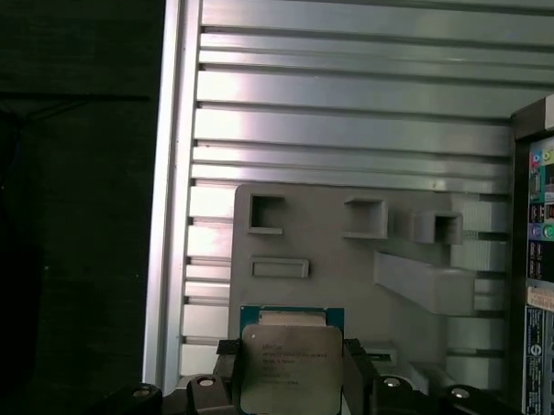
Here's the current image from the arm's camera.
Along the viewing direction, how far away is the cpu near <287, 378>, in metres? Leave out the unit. 0.150
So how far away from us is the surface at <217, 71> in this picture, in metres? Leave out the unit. 0.378
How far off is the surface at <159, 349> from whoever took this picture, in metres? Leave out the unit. 0.358
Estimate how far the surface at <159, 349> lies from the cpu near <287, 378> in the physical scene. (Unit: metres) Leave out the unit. 0.251
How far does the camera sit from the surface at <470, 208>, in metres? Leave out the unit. 0.375
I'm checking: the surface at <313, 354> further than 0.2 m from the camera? nope
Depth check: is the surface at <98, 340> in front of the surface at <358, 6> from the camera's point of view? nope
